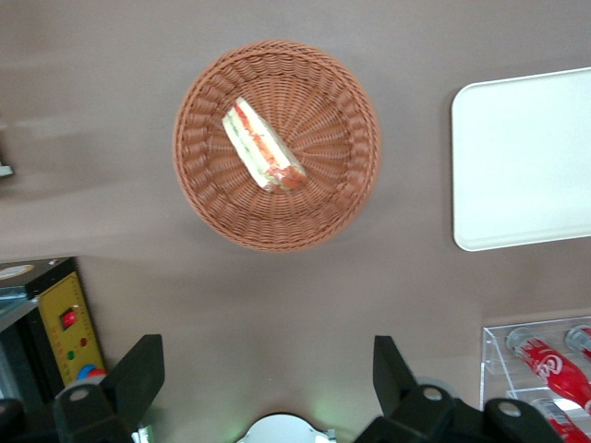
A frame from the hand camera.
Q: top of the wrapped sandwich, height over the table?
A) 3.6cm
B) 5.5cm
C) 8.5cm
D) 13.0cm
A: D) 13.0cm
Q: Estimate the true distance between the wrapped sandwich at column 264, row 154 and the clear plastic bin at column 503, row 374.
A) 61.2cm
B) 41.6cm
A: A) 61.2cm
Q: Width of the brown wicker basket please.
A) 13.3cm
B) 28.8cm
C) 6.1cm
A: B) 28.8cm
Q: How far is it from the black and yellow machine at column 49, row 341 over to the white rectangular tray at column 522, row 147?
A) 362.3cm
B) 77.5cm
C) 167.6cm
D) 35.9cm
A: B) 77.5cm
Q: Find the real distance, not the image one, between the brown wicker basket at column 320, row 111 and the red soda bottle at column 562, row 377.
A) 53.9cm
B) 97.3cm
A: A) 53.9cm
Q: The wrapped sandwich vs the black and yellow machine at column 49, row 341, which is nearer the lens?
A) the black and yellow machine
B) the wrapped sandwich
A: B) the wrapped sandwich
